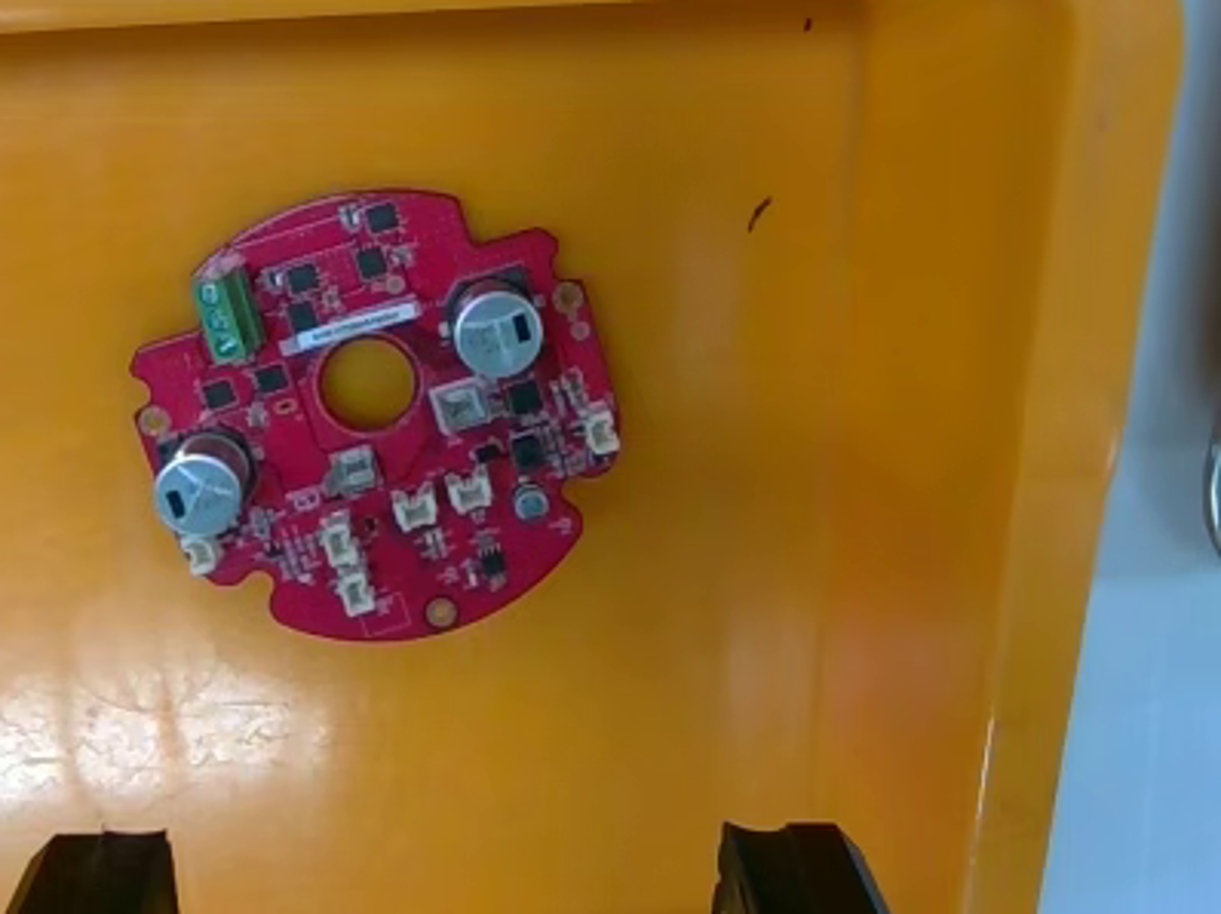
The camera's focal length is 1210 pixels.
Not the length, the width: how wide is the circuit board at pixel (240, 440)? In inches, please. around 3.5 inches
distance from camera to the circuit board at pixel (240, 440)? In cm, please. around 23.4 centimetres
